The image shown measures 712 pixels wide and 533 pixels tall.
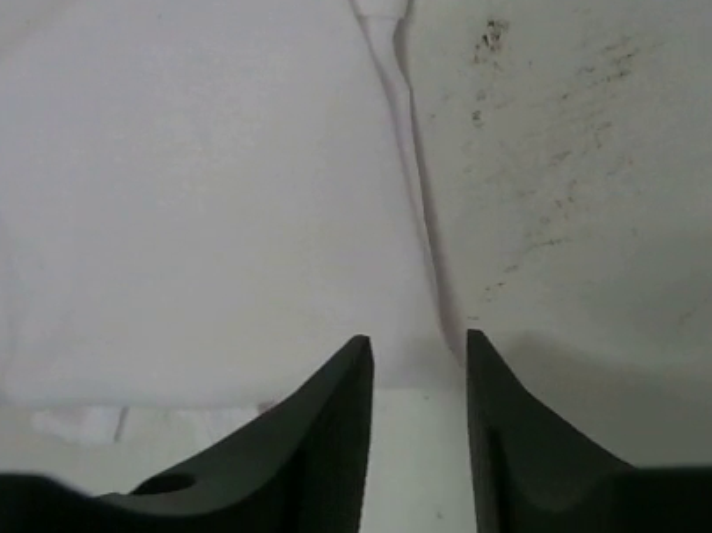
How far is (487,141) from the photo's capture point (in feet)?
0.527

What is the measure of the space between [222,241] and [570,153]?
13.2 centimetres

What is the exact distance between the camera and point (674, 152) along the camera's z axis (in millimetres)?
130

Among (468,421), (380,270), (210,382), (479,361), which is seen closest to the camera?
(479,361)

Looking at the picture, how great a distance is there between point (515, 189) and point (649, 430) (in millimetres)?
61

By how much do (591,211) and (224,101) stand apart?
13.2 centimetres

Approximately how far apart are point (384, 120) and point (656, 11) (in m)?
0.075

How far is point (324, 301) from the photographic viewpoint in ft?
0.687

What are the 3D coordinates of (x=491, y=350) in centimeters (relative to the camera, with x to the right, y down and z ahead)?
(2.6, 1.6, 12.9)

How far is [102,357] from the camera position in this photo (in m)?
0.318

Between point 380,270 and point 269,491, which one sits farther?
point 380,270

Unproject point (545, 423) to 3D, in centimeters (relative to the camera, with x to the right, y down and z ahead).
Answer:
(2.6, 2.1, 9.3)

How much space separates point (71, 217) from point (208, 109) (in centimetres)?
11.6

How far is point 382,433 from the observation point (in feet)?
0.660

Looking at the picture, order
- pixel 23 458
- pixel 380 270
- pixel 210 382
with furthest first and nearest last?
pixel 23 458, pixel 210 382, pixel 380 270

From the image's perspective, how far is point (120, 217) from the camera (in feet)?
0.942

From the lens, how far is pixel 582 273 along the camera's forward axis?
14.8cm

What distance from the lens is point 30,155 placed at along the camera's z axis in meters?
0.337

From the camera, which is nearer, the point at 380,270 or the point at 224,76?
the point at 380,270

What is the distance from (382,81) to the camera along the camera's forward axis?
0.180 metres

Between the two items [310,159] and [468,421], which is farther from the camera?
[310,159]

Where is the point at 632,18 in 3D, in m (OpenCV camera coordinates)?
(0.055, -0.050, 0.132)

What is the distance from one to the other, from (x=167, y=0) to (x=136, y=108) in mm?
43
